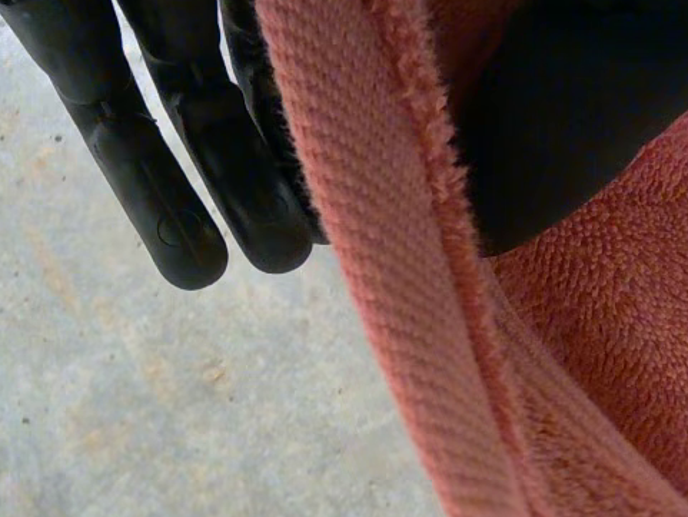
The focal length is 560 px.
From this vantage point, how far off is pixel x=139, y=408? (in centimetres) Return JSON. Answer: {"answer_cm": 61.0}
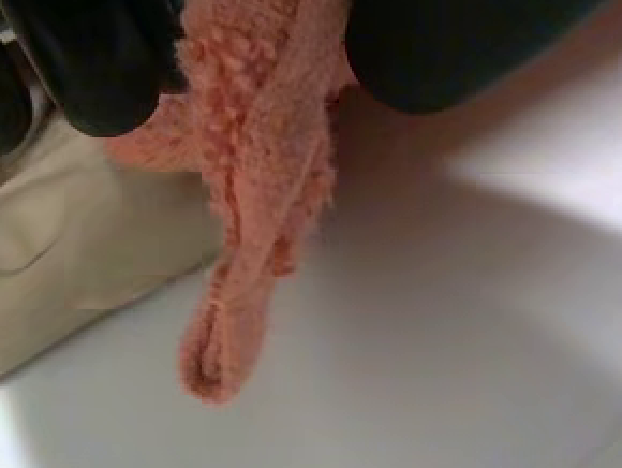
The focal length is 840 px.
From this vantage point, how far off is pixel x=610, y=320? (in centimetres) Return JSON. Answer: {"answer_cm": 11.2}
